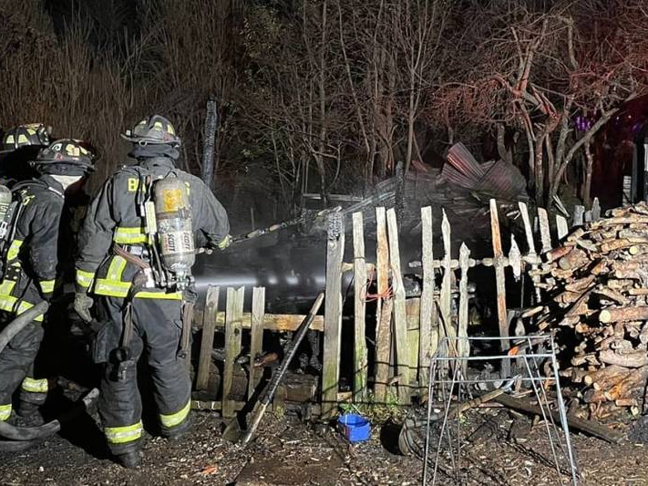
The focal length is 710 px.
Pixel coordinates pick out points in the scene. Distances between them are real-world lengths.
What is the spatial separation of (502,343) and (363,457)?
1.83 meters

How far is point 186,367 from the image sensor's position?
19.3ft

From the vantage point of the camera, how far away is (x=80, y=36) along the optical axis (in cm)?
1375

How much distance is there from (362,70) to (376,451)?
12499mm

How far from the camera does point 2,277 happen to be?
5.36 metres

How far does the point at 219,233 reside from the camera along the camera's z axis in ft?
17.5

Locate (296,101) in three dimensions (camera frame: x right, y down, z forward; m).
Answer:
(-0.64, -3.33, 16.82)

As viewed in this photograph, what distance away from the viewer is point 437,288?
623 centimetres

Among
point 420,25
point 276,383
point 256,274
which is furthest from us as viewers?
point 420,25

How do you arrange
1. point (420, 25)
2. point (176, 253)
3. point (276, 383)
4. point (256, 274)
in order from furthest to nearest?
1. point (420, 25)
2. point (256, 274)
3. point (276, 383)
4. point (176, 253)

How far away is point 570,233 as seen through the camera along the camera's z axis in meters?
6.26

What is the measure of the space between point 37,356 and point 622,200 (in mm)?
14772

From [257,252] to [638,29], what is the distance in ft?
30.1

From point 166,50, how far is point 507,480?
14.9 metres

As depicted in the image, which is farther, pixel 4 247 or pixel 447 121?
pixel 447 121

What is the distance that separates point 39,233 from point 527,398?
4.07m

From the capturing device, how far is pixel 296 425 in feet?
18.8

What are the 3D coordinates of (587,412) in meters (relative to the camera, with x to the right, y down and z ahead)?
(2.08, 1.34, 5.67)

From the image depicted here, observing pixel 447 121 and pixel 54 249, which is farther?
pixel 447 121

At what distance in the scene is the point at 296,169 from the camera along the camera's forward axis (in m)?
18.2

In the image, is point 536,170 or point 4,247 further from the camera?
point 536,170

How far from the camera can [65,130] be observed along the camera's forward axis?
12404 mm

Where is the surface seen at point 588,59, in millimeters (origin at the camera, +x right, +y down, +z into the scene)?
(5767, -3998, 15688)
